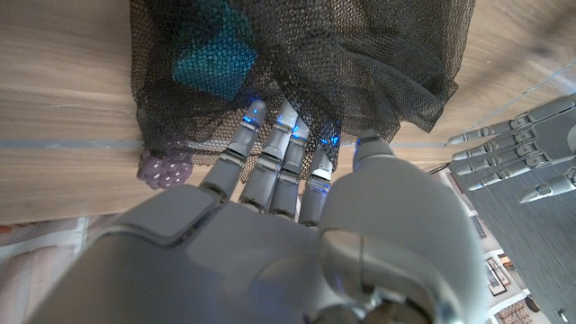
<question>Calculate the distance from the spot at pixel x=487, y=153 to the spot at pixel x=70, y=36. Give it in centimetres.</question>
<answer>Approximately 61.8 centimetres</answer>
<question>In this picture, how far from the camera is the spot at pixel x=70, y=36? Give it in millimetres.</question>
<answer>Approximately 172 millimetres</answer>
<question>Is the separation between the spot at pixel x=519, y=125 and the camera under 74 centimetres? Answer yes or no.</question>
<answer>Yes</answer>
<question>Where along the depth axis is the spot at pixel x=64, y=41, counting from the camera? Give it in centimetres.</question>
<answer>Approximately 17.3 centimetres</answer>
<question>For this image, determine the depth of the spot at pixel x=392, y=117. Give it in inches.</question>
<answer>Approximately 13.6 inches</answer>
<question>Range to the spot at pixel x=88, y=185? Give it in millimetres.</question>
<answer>Approximately 350 millimetres</answer>
